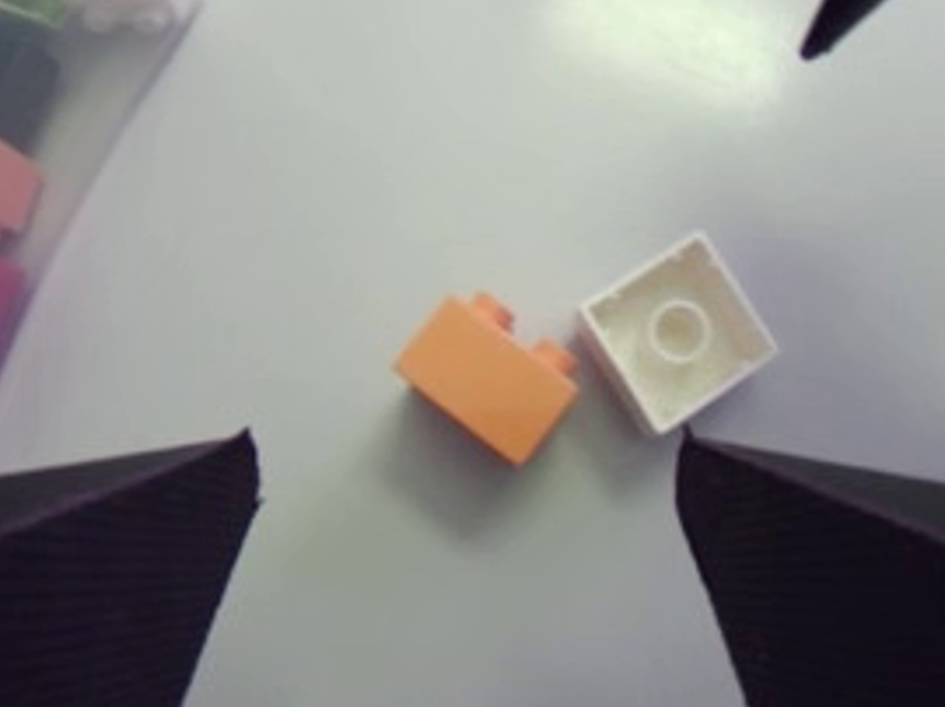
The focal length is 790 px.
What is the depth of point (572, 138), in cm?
19.5
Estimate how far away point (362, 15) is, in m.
0.208
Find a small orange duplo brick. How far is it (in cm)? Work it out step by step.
Location: (502, 383)
Edge pixels: (427, 323), (553, 418)
Span in the image = √((553 − 427)² + (418 − 323)²) = 158 px
True span ≈ 3.0 cm
Depth = focal length × true span ÷ span in the image = 790 × 3.0 ÷ 158 = 15.0 cm
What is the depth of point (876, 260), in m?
0.183
